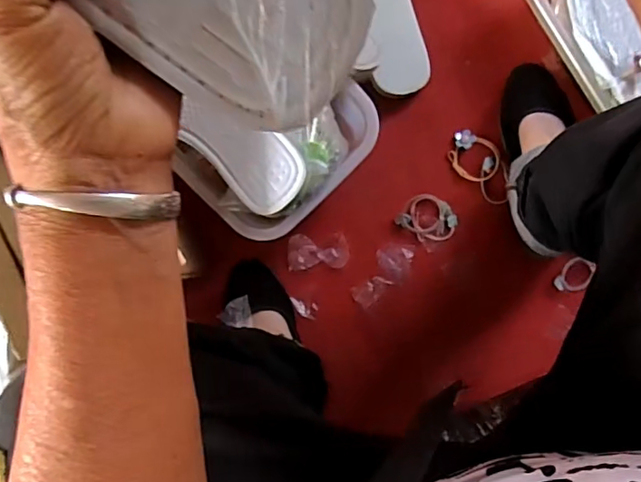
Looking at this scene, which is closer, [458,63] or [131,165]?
[131,165]

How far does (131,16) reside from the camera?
19.8 cm

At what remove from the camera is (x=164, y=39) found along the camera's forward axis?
203 millimetres

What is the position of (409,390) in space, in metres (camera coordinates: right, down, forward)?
(0.116, 0.194, 0.671)

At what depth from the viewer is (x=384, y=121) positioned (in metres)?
0.678

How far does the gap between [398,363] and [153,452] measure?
0.488 meters

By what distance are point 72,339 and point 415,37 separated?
59.3cm

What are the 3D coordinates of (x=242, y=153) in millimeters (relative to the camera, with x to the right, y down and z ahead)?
(-81, -90, 580)

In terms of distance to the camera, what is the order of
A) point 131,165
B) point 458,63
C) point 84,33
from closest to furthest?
point 84,33
point 131,165
point 458,63

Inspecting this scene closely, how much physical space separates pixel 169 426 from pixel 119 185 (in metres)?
0.104

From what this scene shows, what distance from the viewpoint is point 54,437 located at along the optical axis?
20.8cm

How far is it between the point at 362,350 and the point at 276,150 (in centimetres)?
27.8

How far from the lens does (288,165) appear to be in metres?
0.556

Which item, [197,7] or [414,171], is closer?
[197,7]

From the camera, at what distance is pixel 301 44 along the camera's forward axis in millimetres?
207

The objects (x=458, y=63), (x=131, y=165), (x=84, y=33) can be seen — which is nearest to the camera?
(x=84, y=33)

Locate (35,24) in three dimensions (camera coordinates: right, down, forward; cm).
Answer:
(-8.8, -6.6, 17.9)

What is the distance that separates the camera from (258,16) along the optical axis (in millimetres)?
199

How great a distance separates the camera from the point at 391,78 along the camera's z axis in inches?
26.44

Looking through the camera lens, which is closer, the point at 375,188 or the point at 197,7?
the point at 197,7

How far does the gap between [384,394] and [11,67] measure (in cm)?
57.8

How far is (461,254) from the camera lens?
0.679 metres

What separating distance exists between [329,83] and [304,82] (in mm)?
11
